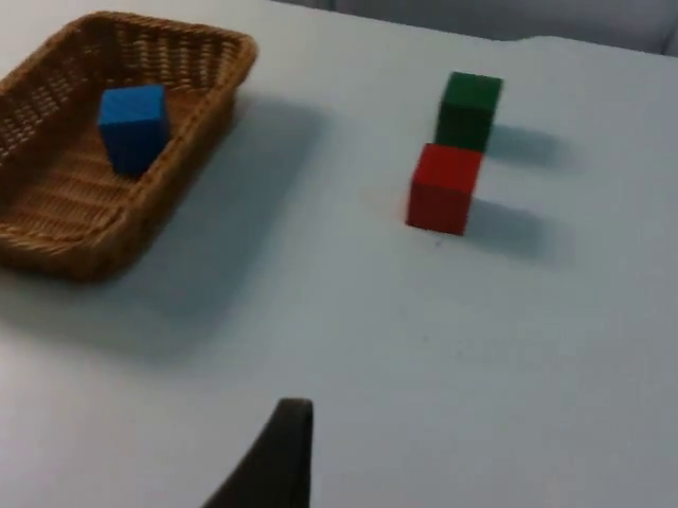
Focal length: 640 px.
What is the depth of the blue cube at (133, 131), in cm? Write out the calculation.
Physical size ~ 5.6 cm
Edge pixels: (100, 135), (169, 128)
Apparent size = sqrt((169 - 100)**2 + (135 - 128)**2) = 69 px
Distance = focal length * physical size / apparent size = 640 * 5.6 / 69 = 51.9 cm
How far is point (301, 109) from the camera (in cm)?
65.2
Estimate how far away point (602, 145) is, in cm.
61.0
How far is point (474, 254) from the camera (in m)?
0.518
